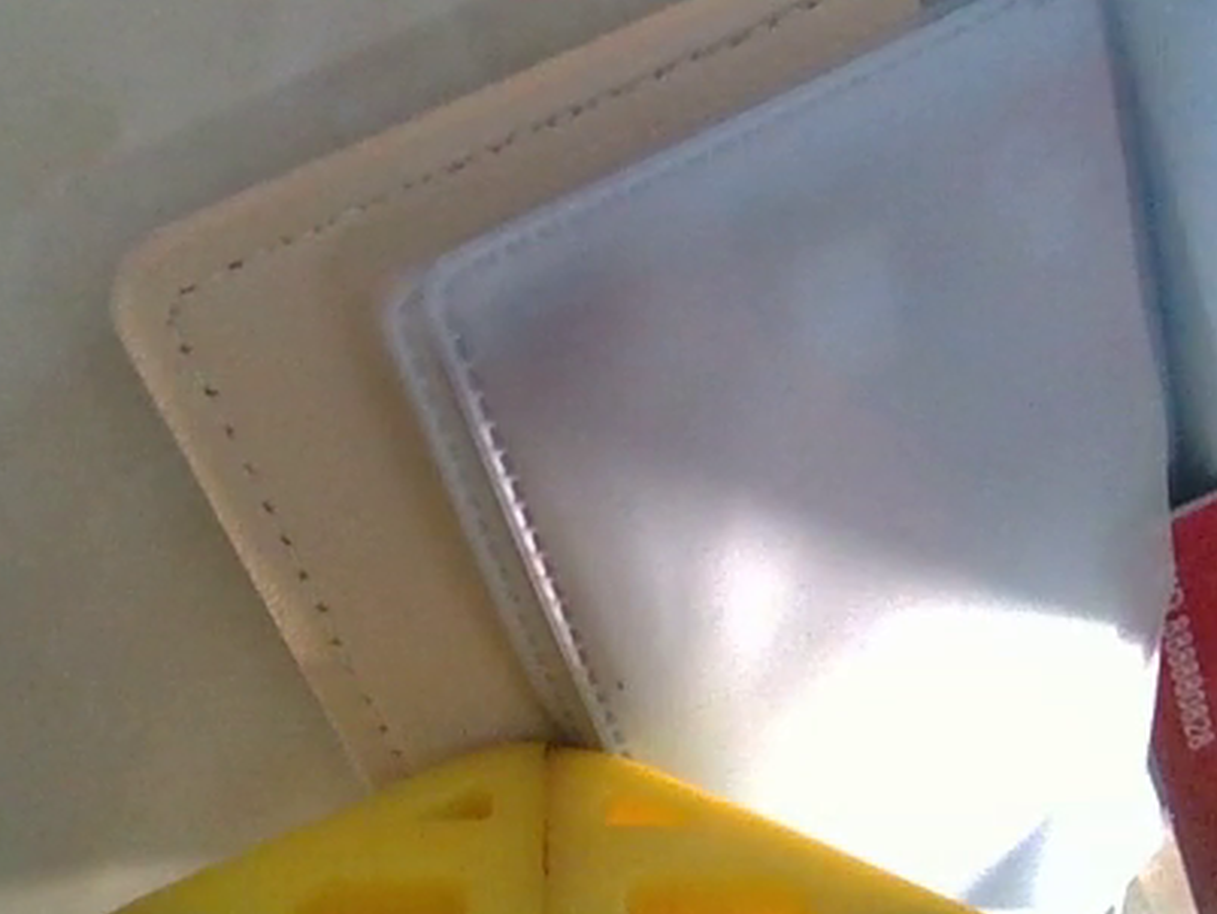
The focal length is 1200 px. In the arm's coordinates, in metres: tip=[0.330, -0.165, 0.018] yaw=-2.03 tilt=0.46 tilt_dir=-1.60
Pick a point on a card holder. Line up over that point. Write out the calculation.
Card holder: pixel (240, 443)
Where the gripper would land: (524, 779)
Gap right in the picture ~ -0.022 m
Gap up in the picture ~ 0.033 m
Picture right, in the arm's axes = (cos(yaw), sin(yaw)) = (cos(-2.03), sin(-2.03)) = (-0.443, -0.896)
Picture up, in the arm's axes = (-sin(yaw), cos(yaw)) = (0.896, -0.443)
Move = gap right * picture right + gap up * picture up = -0.022 * (-0.443, -0.896) + 0.033 * (0.896, -0.443) = (0.039, 0.005) m
Goal = tip + move = (0.330, -0.165) + (0.039, 0.005) = (0.369, -0.160) m
Length of the move = sqrt(0.039**2 + 0.005**2) = 0.039 m
Lined up to begin with (within 0.02 m)? 0.039 >= 0.02, so no
